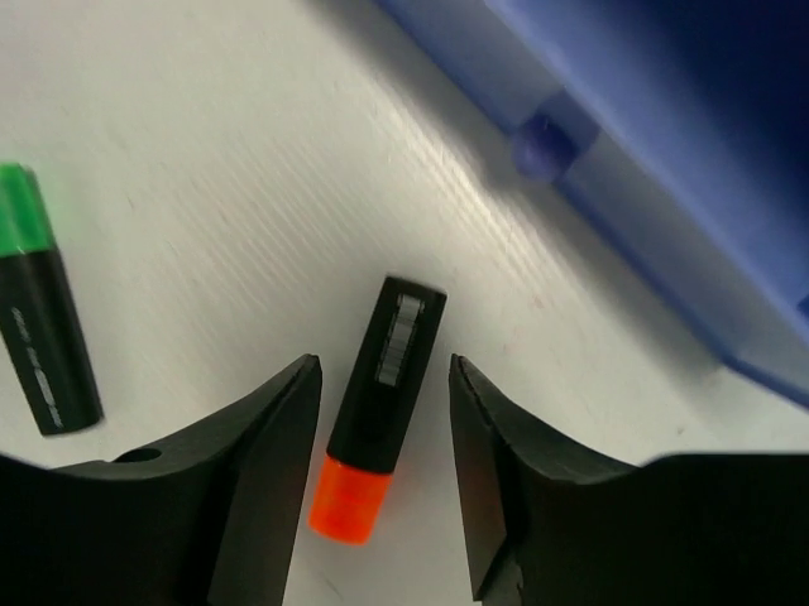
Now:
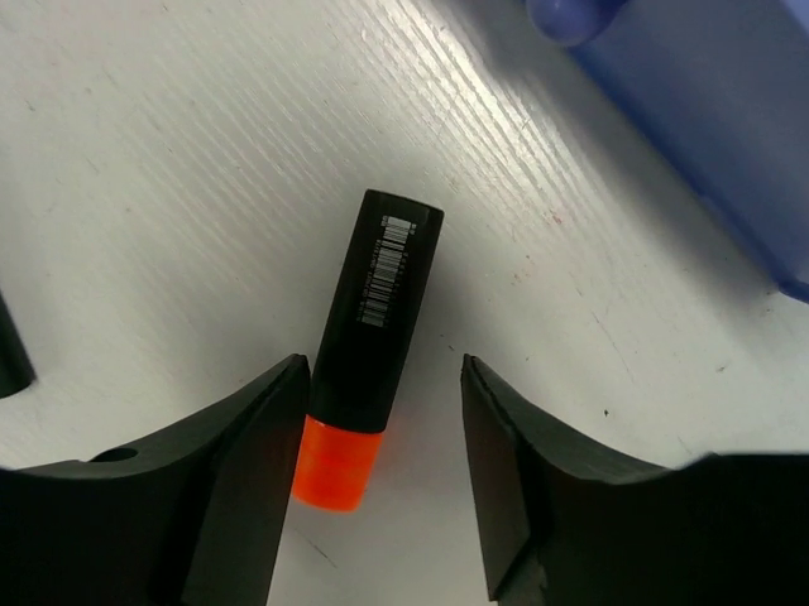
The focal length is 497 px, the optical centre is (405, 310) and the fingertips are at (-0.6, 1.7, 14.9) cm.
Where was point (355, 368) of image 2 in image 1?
[370, 418]
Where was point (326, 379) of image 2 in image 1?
[345, 426]
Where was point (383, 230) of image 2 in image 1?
[398, 308]
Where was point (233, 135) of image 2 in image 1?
[283, 229]
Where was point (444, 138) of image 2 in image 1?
[448, 236]
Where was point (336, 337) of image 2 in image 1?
[356, 394]
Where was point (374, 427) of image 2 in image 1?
[384, 468]
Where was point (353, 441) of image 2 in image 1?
[365, 479]
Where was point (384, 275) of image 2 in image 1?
[398, 345]
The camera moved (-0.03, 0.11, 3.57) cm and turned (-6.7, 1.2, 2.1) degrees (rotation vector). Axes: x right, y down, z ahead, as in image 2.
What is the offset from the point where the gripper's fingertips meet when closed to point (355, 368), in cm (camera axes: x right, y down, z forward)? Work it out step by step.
In image 1: (370, 418)
Lens distortion: small
Corrected for the turn = (370, 418) rotated by (6.7, -1.2, -2.1) degrees = (363, 360)
Parallax in x = 363 - 355 = 8 px, too small to triangulate
Depth by eye ≈ 15.0 cm
Right of the camera = (x - centre x) × depth / focal length = (355 - 405) × 15.0 / 497 = -1.5 cm
Down from the camera = (y - centre y) × depth / focal length = (368 - 310) × 15.0 / 497 = 1.8 cm
From the fingertips = (right, down, depth) - fingertips = (-1.5, 1.8, 15.0) - (-0.6, 1.7, 14.9) = (-0.9, 0.1, 0.1) cm
Would closing now pinch that exact spot? yes
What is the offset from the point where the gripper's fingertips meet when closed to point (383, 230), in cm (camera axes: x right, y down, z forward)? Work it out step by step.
In image 1: (398, 308)
Lens distortion: small
Corrected for the turn = (398, 308) rotated by (6.7, -1.2, -2.1) degrees = (386, 250)
Parallax in y = 250 - 230 = 20 px
Pixels from centre = 250 - 310 = -60 px
Depth = (focal length × move down - pixels from centre × move ahead) / parallax = (497 × 0.11 - (-60) × 3.57) / 20 = (54.67 - (-214.2)) / 20 = 268.87 / 20 = 13.4 cm
Right of the camera = (x - centre x) × depth / focal length = (383 - 405) × 13.4 / 497 = -0.6 cm
Down from the camera = (y - centre y) × depth / focal length = (230 - 310) × 13.4 / 497 = -2.2 cm
From the fingertips = (right, down, depth) - fingertips = (-0.6, -2.2, 13.4) - (-0.6, 1.7, 14.9) = (0.0, -3.9, -1.5) cm
Would closing now pinch that exact spot? no
